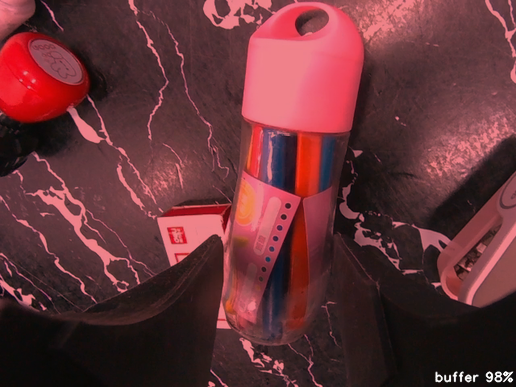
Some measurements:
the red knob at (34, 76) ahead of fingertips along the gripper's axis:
55 mm
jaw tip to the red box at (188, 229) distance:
49 mm
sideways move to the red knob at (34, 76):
100 mm to the left
